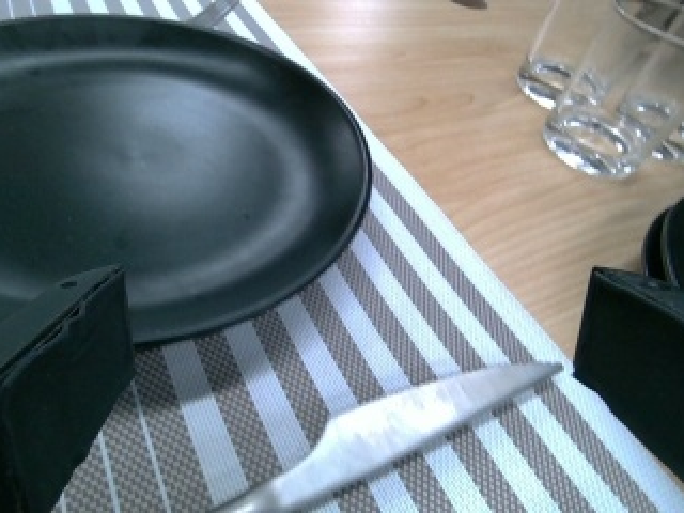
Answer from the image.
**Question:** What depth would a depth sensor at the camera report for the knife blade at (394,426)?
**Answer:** Approximately 155 mm.

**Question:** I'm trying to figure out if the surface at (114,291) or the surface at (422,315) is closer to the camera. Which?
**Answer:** It looks like the surface at (114,291) is nearer.

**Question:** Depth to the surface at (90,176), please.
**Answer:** Its depth is about 196 mm.

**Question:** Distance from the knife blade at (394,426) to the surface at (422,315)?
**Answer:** Straight line: 55 mm.

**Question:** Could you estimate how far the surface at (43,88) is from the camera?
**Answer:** Approximately 221 mm.

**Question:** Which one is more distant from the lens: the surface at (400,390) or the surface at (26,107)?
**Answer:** The surface at (26,107) is the farther one.

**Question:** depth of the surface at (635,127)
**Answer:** 277 mm or so.

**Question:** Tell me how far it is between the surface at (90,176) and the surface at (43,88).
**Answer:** It comes to 68 mm.

